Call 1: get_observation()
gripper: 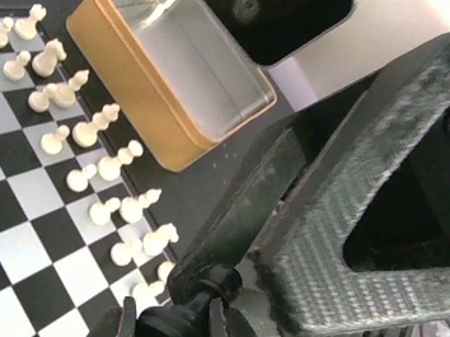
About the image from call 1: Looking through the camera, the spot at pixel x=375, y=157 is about 0.100 meters away.
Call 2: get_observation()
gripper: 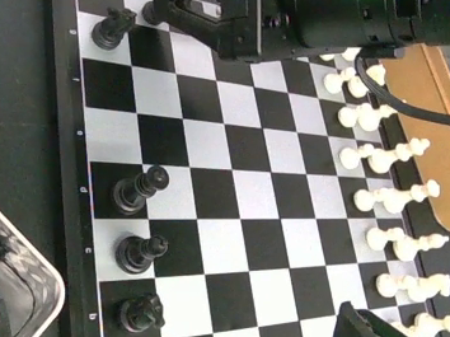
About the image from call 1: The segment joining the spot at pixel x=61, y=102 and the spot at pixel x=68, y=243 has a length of 0.115 meters.
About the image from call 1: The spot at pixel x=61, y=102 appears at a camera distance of 0.374 meters.
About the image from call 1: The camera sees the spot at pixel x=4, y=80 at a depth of 0.347 meters.
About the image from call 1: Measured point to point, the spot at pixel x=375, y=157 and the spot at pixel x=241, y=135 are 0.496 meters apart.
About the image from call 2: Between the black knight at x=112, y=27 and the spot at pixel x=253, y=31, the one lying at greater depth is the black knight at x=112, y=27.
